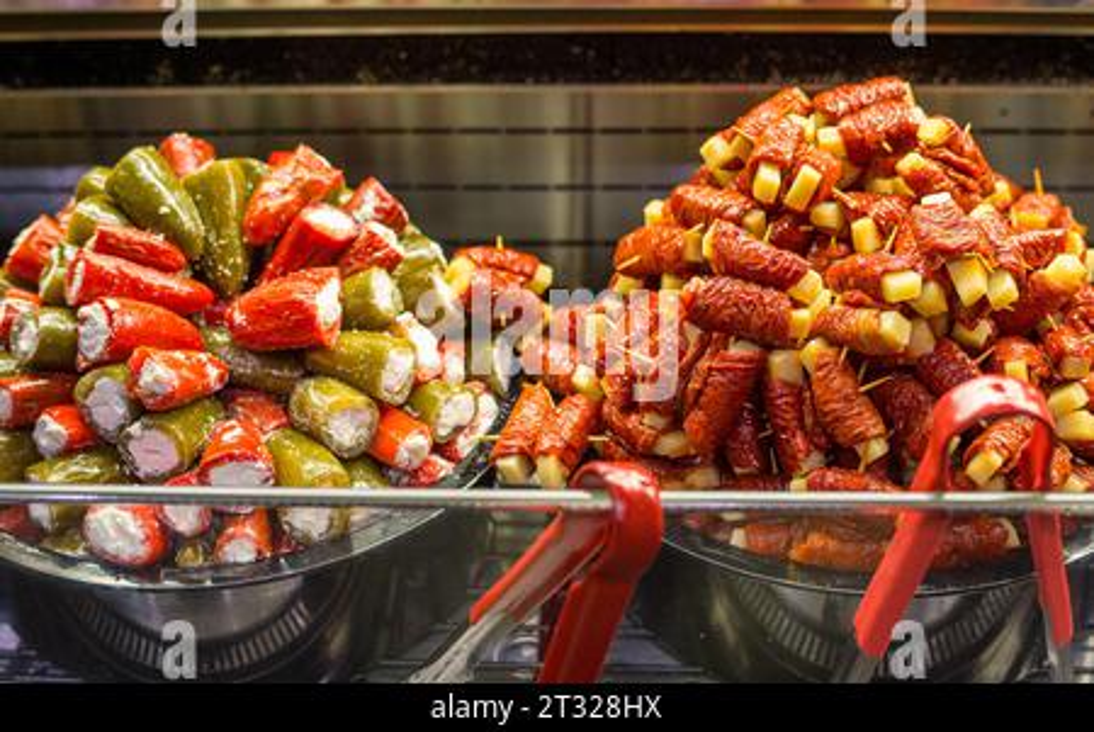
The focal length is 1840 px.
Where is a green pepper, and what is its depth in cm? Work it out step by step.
Location: (222, 224)
Edges: (215, 161), (229, 295)
Size in the image = sqrt((229 - 215)^2 + (295 - 161)^2) = 135 px
Real size: about 5.1 cm
Depth = focal length * real size / size in the image = 1840 * 5.1 / 135 = 69.5 cm
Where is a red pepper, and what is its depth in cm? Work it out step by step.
Location: (132, 283)
Edges: (66, 273), (215, 297)
Size in the image = sqrt((215 - 66)^2 + (297 - 273)^2) = 151 px
Real size: about 5.4 cm
Depth = focal length * real size / size in the image = 1840 * 5.4 / 151 = 65.8 cm
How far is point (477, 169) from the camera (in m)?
0.79
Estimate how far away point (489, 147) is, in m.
0.79
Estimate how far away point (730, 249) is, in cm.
63.7
